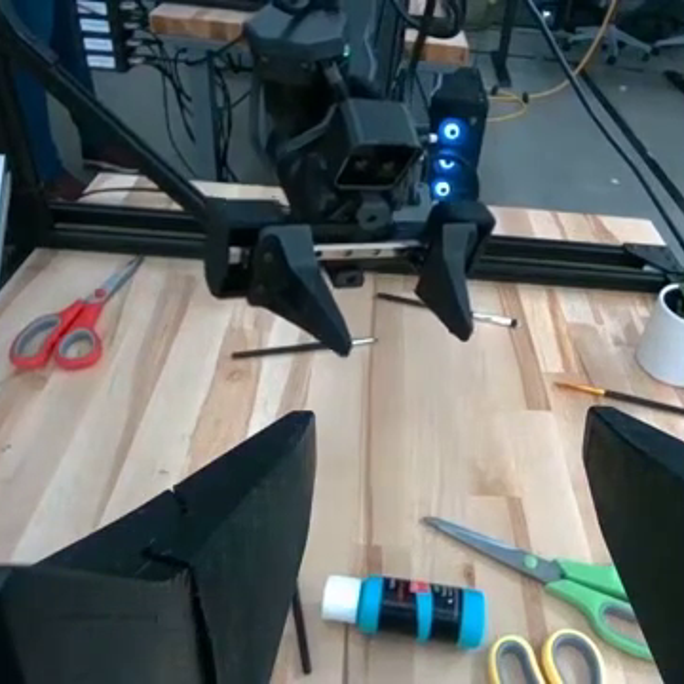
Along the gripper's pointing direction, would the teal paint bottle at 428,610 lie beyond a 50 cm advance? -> no
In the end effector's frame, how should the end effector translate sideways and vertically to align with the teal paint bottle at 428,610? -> right by 0.2 cm, down by 22.6 cm
